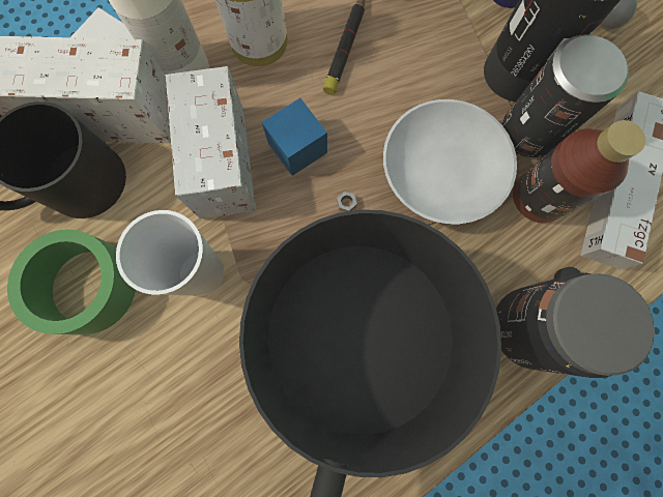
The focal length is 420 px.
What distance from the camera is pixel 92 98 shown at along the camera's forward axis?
39.6cm

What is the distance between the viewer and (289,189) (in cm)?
46.9

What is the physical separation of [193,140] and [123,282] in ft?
0.516

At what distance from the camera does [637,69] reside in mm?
506

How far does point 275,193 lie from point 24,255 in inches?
9.83

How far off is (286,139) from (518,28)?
251 millimetres

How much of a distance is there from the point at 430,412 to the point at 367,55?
0.402 m

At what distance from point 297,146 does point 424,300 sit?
0.671ft

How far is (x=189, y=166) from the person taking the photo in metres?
0.393

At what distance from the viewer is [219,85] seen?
410 millimetres

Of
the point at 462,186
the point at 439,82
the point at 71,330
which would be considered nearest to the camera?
the point at 71,330

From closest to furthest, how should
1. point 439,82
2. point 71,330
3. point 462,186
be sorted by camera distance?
1. point 71,330
2. point 462,186
3. point 439,82

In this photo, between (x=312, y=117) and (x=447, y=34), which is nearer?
(x=312, y=117)

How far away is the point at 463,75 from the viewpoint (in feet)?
1.642

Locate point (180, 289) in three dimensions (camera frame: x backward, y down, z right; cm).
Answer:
(-34.2, 3.3, -12.2)

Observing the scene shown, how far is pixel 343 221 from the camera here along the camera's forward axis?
1.174 ft

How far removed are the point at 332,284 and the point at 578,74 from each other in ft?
0.962

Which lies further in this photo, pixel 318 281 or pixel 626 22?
pixel 626 22

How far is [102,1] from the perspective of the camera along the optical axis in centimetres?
135.3

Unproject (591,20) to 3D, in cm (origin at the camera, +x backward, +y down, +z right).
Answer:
(-36.8, -19.8, 22.5)

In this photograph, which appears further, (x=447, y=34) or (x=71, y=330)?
(x=447, y=34)

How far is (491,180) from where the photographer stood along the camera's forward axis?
1.506 ft

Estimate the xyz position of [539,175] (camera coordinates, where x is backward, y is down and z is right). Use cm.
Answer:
(-41.0, -7.1, 20.1)
